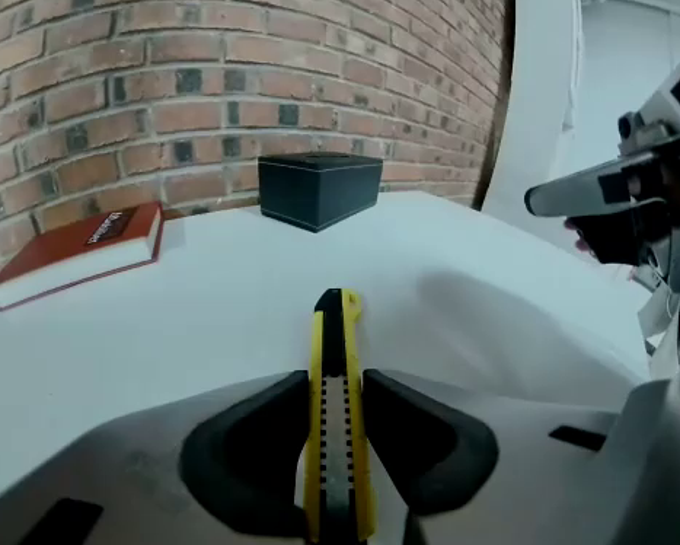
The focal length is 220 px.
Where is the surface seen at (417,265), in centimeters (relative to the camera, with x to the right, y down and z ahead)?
(9.2, -0.8, 25.6)

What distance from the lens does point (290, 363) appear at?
0.139 meters

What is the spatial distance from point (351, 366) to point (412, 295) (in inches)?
4.91

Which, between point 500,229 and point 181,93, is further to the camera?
point 500,229

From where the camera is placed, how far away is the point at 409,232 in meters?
0.342

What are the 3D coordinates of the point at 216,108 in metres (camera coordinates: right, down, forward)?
(-0.201, -0.270, 0.277)

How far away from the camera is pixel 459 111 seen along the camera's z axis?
608mm

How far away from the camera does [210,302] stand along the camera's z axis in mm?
174

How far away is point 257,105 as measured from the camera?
1.023 feet

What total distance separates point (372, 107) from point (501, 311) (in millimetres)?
497

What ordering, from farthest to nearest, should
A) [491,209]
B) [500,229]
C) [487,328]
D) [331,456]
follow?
[491,209]
[500,229]
[487,328]
[331,456]

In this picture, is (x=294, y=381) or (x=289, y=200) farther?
(x=289, y=200)

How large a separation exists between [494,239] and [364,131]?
368 millimetres

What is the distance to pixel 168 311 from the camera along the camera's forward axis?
15.8cm

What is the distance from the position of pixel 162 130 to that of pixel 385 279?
0.398m

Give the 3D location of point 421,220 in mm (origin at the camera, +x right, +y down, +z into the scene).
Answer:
(153, -96, 394)

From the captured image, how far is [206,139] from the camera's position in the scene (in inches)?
11.60

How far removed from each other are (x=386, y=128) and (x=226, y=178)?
0.405m

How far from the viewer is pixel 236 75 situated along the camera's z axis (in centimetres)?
26.4

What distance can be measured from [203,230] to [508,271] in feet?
1.449

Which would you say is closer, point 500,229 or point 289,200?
point 289,200

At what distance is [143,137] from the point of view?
0.765ft

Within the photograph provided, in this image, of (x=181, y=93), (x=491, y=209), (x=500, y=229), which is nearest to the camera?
(x=181, y=93)
